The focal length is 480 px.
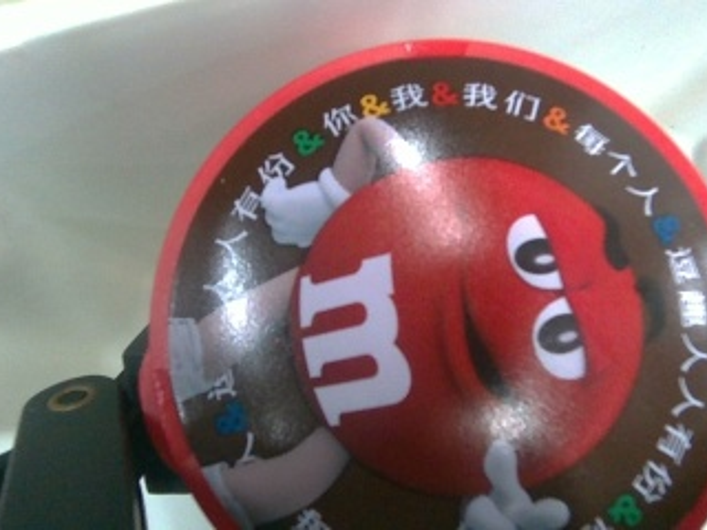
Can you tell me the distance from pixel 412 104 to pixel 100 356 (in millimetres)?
98

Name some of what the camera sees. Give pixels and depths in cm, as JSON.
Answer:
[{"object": "white bin", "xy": [36, 166], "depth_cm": 7.0}]

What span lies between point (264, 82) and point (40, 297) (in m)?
0.059

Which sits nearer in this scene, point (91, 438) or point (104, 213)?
point (91, 438)

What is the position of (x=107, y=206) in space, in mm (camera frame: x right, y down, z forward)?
(-43, -10, 86)

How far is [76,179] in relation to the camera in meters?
0.076

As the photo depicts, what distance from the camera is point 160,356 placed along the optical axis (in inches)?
1.81

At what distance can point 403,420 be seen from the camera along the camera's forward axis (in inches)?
1.67

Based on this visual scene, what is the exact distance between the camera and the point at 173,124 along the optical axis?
71 mm

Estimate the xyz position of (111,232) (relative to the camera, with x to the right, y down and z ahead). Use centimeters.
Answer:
(-4.7, -0.6, 9.4)

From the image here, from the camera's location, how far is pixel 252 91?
0.067 metres

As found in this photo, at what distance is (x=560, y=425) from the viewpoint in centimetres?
4.2

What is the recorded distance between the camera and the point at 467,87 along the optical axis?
0.048 metres

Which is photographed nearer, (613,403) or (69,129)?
(613,403)

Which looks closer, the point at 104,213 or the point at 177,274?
the point at 177,274

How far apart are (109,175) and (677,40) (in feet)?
0.363

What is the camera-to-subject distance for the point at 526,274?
0.044m

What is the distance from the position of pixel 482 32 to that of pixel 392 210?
4.0 centimetres
